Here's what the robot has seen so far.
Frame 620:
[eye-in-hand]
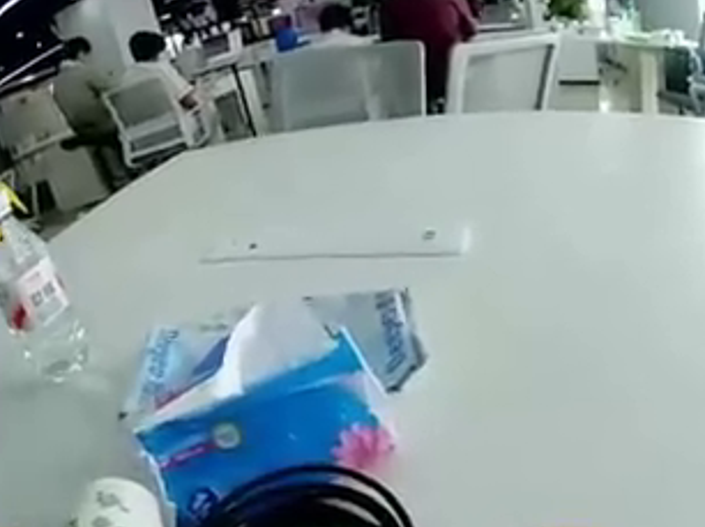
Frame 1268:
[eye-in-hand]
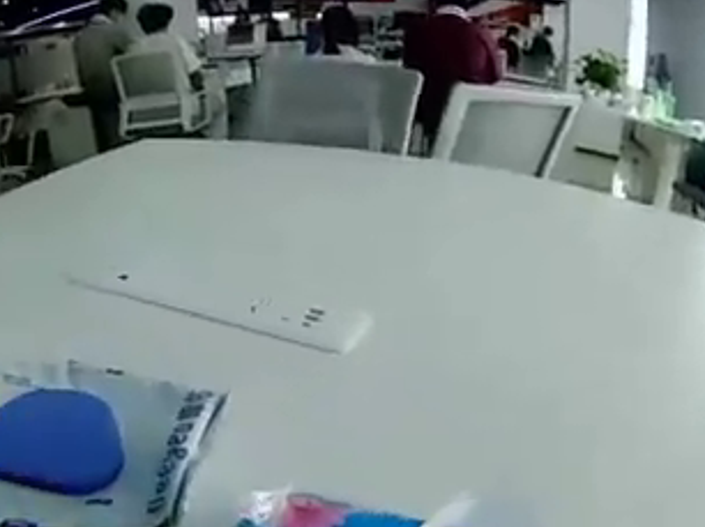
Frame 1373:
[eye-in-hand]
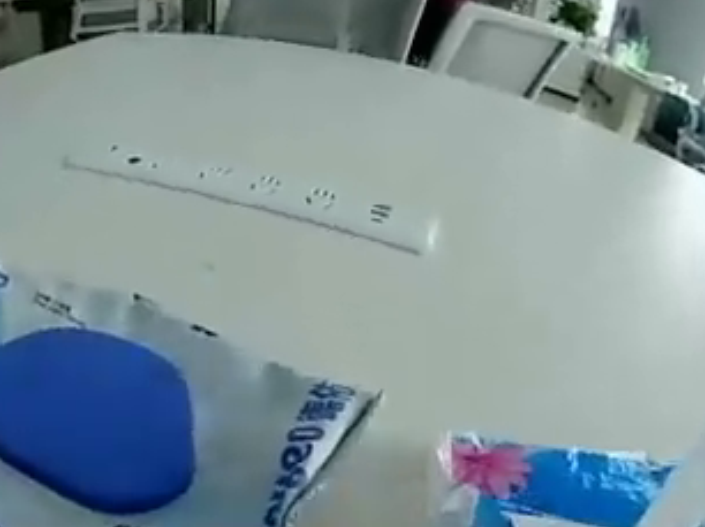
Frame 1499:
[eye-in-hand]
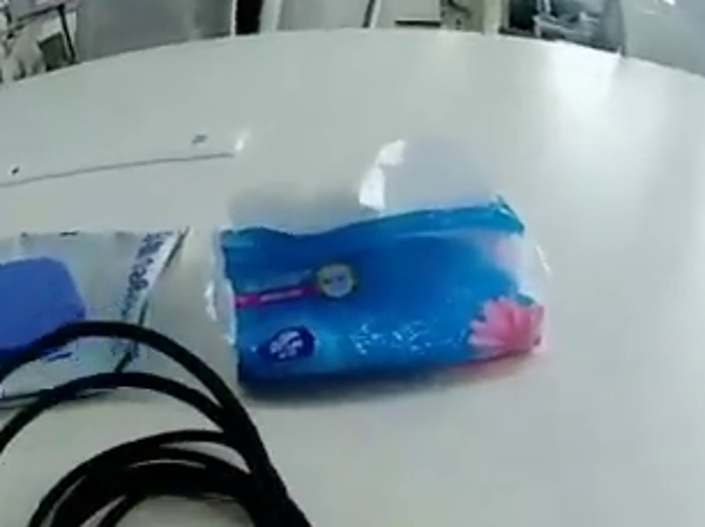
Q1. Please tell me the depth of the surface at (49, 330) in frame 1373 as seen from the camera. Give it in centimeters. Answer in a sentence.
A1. The z-distance from the camera to the surface at (49, 330) in frame 1373 is 19.2 centimeters.

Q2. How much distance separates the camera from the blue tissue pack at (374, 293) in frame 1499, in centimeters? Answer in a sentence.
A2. The distance between the lens and the blue tissue pack at (374, 293) in frame 1499 is 20.2 centimeters.

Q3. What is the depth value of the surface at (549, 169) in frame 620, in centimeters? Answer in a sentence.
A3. The z-distance from the camera to the surface at (549, 169) in frame 620 is 62.9 centimeters.

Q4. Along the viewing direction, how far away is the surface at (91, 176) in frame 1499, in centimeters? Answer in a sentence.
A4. The camera sees the surface at (91, 176) in frame 1499 at a depth of 36.6 centimeters.

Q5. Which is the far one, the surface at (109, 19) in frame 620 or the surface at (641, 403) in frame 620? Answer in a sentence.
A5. Between the surface at (641, 403) in frame 620 and the surface at (109, 19) in frame 620, the one that lies farther from the camera is the surface at (109, 19) in frame 620.

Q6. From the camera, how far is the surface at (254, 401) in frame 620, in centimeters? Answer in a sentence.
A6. In camera coordinates, the surface at (254, 401) in frame 620 has a depth of 25.4 centimeters.

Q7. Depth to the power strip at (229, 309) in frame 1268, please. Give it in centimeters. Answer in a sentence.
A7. The z-distance from the camera to the power strip at (229, 309) in frame 1268 is 39.2 centimeters.

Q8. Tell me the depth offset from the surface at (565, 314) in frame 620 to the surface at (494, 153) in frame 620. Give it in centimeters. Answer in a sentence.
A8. Measured from the camera, the surface at (494, 153) in frame 620 sits behind the surface at (565, 314) in frame 620 by 35.9 centimeters.

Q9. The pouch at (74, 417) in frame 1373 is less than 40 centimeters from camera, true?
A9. yes

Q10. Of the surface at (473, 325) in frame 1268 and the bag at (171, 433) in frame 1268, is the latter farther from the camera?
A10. no

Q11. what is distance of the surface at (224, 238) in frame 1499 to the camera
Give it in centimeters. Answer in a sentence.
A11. The surface at (224, 238) in frame 1499 sits 20.1 centimeters from the camera.

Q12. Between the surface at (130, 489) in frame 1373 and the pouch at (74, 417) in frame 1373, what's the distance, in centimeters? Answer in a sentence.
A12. The Euclidean distance from the surface at (130, 489) in frame 1373 to the pouch at (74, 417) in frame 1373 measures 3.9 centimeters.

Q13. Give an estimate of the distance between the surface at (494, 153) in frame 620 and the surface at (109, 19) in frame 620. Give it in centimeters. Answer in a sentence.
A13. distance from the surface at (494, 153) in frame 620 to the surface at (109, 19) in frame 620 is roughly 477.1 centimeters

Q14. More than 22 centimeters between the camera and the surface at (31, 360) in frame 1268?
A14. yes

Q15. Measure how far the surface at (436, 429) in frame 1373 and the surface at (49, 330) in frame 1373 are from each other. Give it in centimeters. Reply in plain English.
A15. Straight-line distance, the surface at (436, 429) in frame 1373 to the surface at (49, 330) in frame 1373: 18.2 centimeters.

